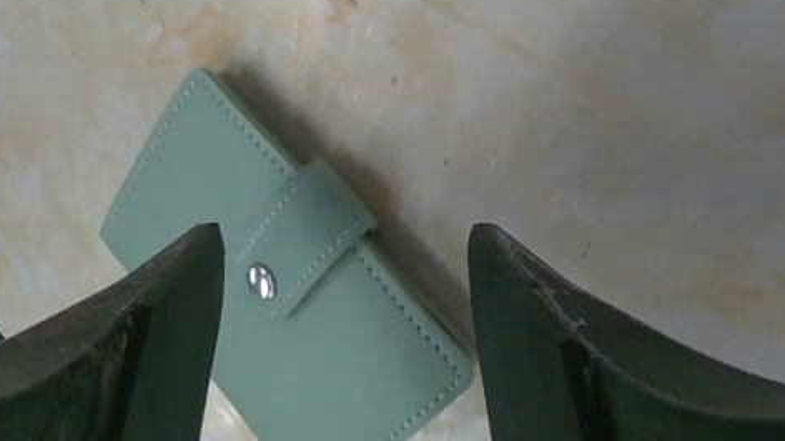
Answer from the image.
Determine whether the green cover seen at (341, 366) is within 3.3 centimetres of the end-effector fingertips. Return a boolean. false
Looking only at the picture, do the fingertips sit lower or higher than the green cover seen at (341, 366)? higher
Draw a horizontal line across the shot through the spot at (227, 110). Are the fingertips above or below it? below
